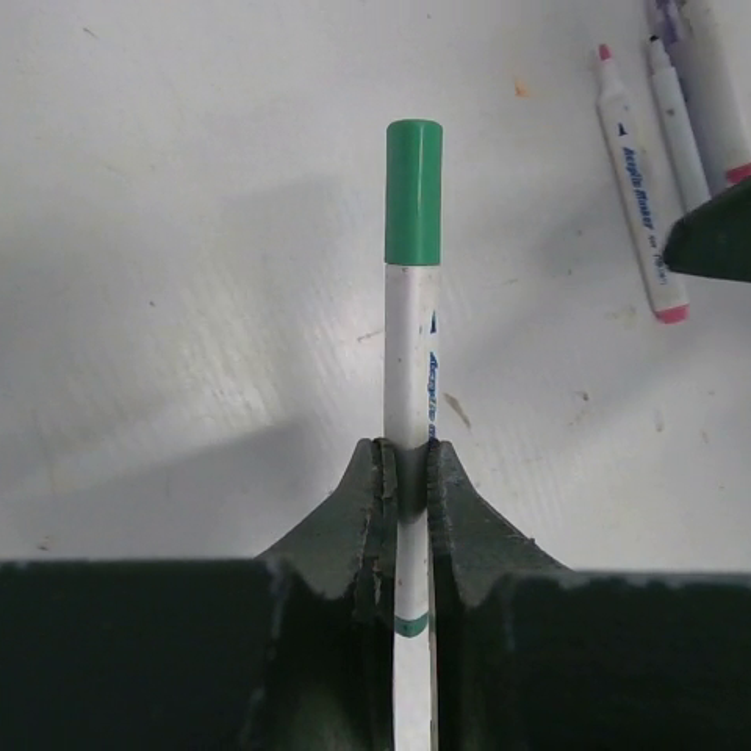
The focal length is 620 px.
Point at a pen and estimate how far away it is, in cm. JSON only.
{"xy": [667, 290], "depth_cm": 24.6}
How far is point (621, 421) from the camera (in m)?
0.245
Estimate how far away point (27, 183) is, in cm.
15.1
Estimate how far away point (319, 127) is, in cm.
18.7
